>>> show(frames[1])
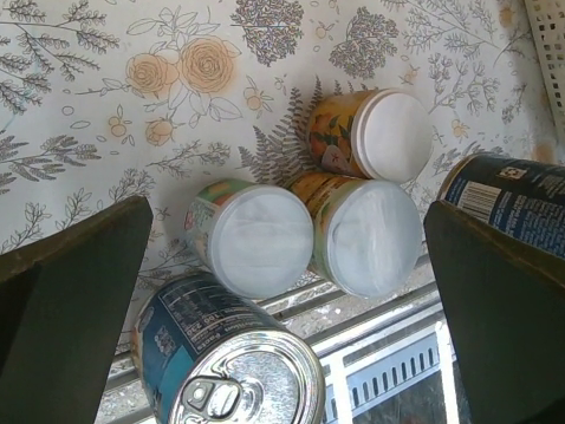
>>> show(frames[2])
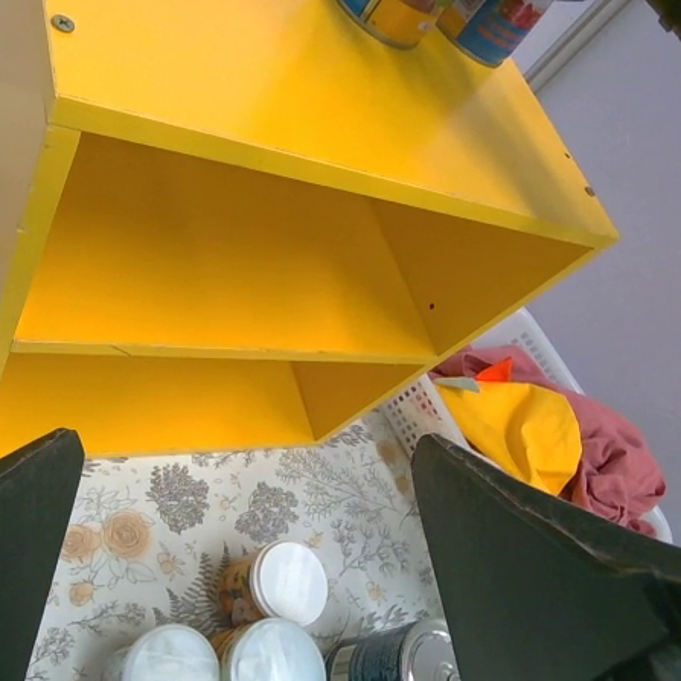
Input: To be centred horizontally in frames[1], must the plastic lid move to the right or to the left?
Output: left
